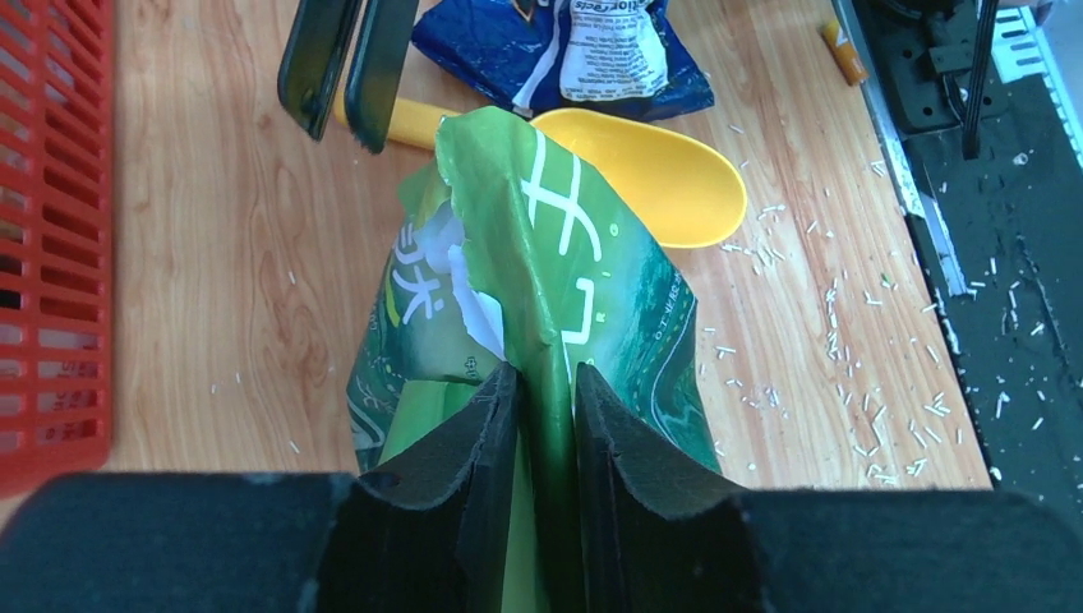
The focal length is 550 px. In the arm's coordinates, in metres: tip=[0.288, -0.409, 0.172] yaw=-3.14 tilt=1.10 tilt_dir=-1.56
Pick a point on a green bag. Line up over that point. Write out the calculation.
Green bag: at (531, 277)
Where the gripper would land: (546, 376)
Error right in the picture ~ -0.004 m
Error up in the picture ~ 0.022 m
Picture right, in the arm's axes = (cos(yaw), sin(yaw)) = (cos(-3.14), sin(-3.14)) = (-1.000, -0.002)
Picture up, in the arm's axes = (-sin(yaw), cos(yaw)) = (0.002, -1.000)
Move = error right * picture right + error up * picture up = -0.004 * (-1.000, -0.002) + 0.022 * (0.002, -1.000) = (0.004, -0.022) m
Target = tip + move = (0.288, -0.409) + (0.004, -0.022) = (0.292, -0.431) m
Length of the move = sqrt(0.004**2 + (-0.022)**2) = 0.022 m
Lined up before moving (within 0.02 m)? 0.022 >= 0.02, so no
